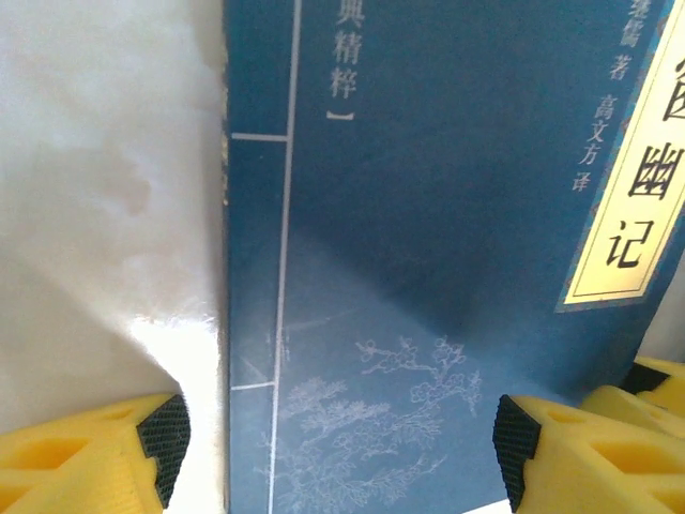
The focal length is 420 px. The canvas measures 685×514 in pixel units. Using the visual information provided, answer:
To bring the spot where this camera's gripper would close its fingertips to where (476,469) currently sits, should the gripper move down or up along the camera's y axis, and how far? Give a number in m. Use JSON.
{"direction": "down", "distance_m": 0.034}

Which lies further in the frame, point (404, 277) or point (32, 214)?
point (404, 277)

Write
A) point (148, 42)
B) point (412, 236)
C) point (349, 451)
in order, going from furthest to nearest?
1. point (349, 451)
2. point (412, 236)
3. point (148, 42)

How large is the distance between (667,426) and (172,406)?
12.0 cm

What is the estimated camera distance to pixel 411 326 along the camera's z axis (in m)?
0.099

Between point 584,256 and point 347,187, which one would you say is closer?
point 347,187

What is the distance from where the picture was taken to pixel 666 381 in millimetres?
138

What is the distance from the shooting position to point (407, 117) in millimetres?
77

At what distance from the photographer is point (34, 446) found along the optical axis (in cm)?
7.0

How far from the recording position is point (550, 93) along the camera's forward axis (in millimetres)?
85

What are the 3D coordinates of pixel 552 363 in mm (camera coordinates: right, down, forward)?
(64, 31, 124)

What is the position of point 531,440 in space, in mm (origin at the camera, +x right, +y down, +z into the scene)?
(37, 34, 78)

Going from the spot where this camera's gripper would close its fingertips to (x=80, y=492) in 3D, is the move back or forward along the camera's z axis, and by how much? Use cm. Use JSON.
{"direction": "back", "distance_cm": 3.5}

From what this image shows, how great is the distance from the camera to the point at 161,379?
0.285 ft

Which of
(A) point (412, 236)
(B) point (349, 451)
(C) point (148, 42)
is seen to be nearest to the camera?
(C) point (148, 42)

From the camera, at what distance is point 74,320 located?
76 millimetres

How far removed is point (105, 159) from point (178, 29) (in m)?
0.023

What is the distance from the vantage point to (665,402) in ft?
0.447

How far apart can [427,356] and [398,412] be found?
0.060 ft

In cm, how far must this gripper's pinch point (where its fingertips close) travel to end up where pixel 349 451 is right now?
2.4

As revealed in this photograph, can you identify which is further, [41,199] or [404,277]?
[404,277]

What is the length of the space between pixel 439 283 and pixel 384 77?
46 millimetres

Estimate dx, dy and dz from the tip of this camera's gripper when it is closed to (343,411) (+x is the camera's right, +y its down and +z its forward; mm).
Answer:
(1, 3, 10)

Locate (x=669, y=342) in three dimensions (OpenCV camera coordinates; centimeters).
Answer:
(13.3, 3.2, 16.6)

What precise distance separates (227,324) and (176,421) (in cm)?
2.5

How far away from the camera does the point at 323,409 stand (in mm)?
101

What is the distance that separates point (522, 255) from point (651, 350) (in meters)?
0.107
